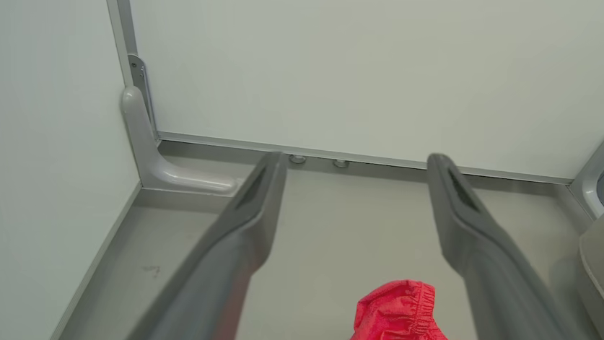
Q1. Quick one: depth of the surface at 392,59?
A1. 57.6cm

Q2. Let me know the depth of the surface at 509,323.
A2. 6.0cm

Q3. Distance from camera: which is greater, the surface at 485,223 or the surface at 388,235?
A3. The surface at 388,235

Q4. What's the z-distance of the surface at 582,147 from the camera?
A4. 68.1cm

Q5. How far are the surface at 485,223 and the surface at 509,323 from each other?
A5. 2.3cm

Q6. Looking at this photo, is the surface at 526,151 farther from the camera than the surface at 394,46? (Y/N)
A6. Y

